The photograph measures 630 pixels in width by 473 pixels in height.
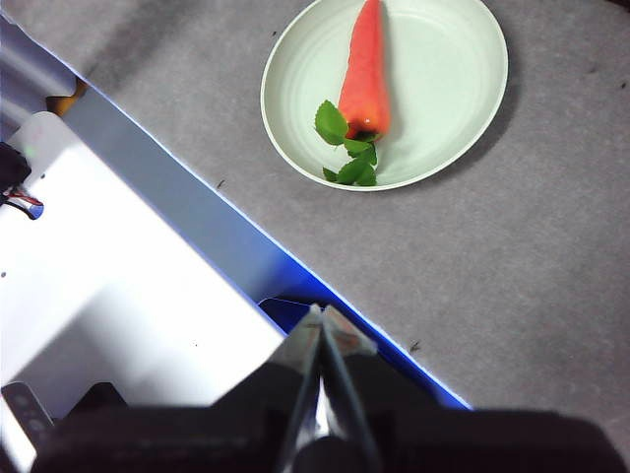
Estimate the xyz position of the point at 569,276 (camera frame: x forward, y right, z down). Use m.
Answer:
(0.305, 0.168, 0.028)

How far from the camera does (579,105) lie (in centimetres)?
33.4

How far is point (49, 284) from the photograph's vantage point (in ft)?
1.417

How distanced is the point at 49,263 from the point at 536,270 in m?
0.437

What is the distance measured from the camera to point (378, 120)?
338 mm

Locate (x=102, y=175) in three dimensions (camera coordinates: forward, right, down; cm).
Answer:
(44.9, -22.2, -6.0)

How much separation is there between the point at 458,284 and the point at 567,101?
0.162m

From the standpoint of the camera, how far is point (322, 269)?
0.354 meters

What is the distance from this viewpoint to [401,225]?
13.67 inches

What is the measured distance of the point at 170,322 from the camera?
387 millimetres

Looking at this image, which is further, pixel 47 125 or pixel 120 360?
pixel 47 125

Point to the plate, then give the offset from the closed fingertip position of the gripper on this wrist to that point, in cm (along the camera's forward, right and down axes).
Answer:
[443, 89], offset (23.3, 9.9, -14.6)

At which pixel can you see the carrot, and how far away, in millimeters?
(366, 70), 355 millimeters

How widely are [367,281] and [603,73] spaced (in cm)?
23.8

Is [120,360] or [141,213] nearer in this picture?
[120,360]

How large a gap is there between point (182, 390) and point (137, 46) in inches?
14.01

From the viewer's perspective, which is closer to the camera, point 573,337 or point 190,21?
point 573,337

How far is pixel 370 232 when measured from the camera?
352 millimetres

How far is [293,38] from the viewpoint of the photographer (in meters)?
0.399
